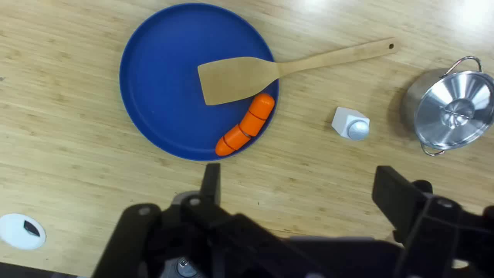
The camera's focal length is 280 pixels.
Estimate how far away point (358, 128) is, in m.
0.41
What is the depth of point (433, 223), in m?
0.10
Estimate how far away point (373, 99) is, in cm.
46.8
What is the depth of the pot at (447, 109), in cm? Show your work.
Real span ≈ 12.5 cm
Edge pixels: (436, 69), (467, 144)
Span in the image = √((467 − 436)² + (144 − 69)²) = 81 px
Depth = focal length × real span ÷ span in the image = 280 × 12.5 ÷ 81 = 43.2 cm
